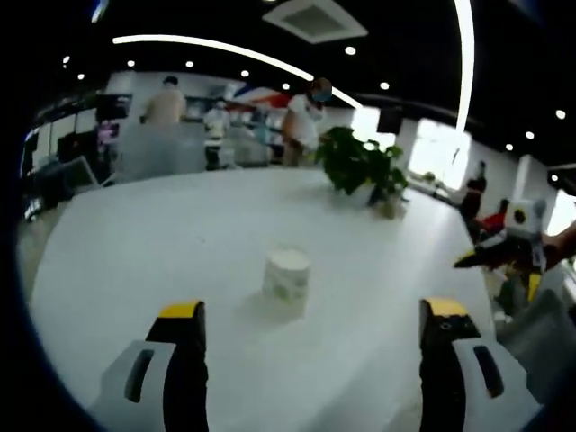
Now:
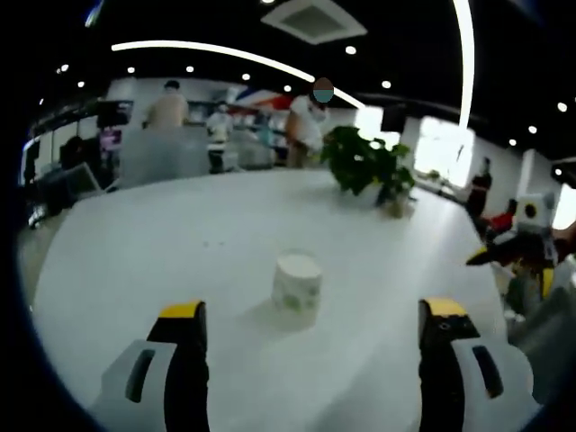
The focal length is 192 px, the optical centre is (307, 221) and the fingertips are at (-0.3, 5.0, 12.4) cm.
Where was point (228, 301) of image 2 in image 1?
[223, 296]
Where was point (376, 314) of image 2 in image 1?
[368, 312]
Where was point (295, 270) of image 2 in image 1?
[286, 263]
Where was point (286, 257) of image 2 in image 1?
[278, 252]
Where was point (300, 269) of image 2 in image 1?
[290, 262]
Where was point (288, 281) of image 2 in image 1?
[279, 273]
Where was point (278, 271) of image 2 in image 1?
[269, 264]
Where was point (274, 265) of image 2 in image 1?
[265, 257]
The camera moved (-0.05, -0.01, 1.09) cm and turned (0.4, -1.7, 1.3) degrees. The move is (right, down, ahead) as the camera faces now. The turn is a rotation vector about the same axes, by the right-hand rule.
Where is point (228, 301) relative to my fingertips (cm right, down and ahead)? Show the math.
In image 1: (223, 296)
Lens distortion: too large to triangulate
Depth by eye ≈ 22.9 cm
Right of the camera ≈ -10.8 cm
Down from the camera ≈ 10.9 cm
From the fingertips = (right, down, depth) - fingertips = (-10.8, 10.9, 22.9) - (-0.3, 5.0, 12.4) = (-10.5, 5.9, 10.5) cm
Between the fingers? no
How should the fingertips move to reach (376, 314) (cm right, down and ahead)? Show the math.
In image 1: (368, 312)
Lens distortion: too large to triangulate
Depth by eye ≈ 24.8 cm
Right of the camera ≈ 10.2 cm
Down from the camera ≈ 13.8 cm
From the fingertips = (right, down, depth) - fingertips = (10.2, 13.8, 24.8) - (-0.3, 5.0, 12.4) = (10.5, 8.8, 12.4) cm
Between the fingers? no
